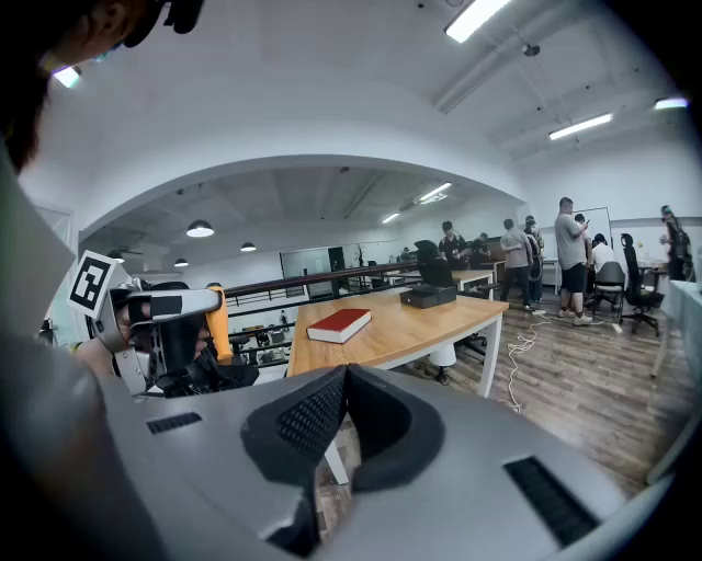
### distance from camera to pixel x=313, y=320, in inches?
about 34.6 in

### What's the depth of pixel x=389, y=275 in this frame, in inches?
about 125.1 in

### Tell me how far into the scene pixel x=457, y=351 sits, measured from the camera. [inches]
about 60.3 in

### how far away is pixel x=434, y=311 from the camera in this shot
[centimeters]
about 72.9 cm

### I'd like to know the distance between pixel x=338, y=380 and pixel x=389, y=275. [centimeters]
about 319.0 cm

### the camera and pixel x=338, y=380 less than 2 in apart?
no

